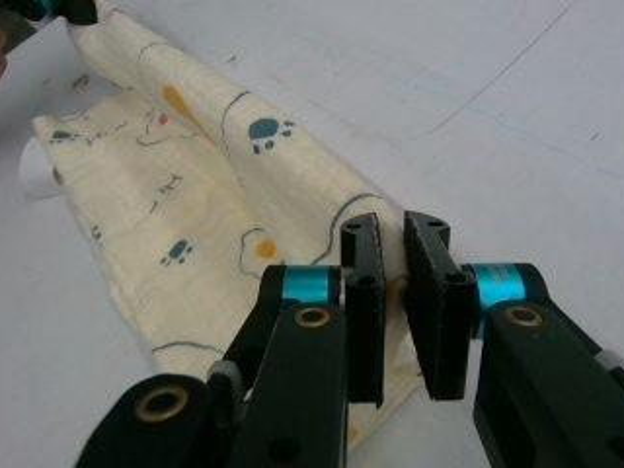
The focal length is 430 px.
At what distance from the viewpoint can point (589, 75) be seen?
0.171m

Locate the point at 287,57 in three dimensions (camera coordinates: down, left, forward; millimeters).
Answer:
(-110, 15, 266)

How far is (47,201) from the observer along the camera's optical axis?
0.928 feet

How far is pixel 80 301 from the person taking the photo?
220 mm

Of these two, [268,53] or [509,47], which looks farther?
[268,53]

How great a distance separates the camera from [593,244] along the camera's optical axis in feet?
0.444

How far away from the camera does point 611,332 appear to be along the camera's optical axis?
12.0cm

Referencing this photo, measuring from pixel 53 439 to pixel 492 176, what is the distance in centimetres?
20.8

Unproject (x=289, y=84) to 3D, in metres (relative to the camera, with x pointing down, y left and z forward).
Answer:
(-0.088, 0.013, 0.251)

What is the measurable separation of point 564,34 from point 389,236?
0.161m

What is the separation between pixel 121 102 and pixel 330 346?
0.302 metres

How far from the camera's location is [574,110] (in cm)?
16.6

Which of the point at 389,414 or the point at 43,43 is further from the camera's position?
the point at 43,43

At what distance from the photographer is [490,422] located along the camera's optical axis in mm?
68

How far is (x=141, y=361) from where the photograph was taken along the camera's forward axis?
18.5 centimetres

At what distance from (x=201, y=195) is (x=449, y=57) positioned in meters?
0.145

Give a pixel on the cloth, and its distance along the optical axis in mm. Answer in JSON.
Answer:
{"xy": [188, 194], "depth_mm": 225}

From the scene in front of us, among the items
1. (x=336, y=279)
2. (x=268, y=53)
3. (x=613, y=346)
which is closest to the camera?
(x=336, y=279)
